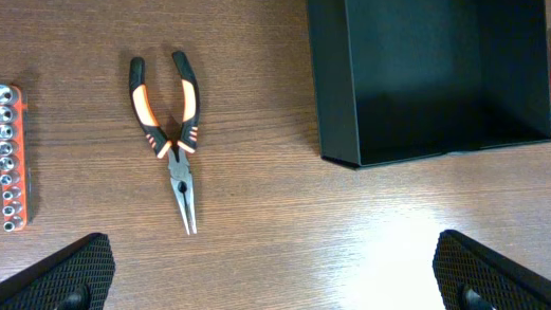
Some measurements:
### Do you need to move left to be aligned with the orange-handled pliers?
Yes

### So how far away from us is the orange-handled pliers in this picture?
I'd estimate 0.299 m.

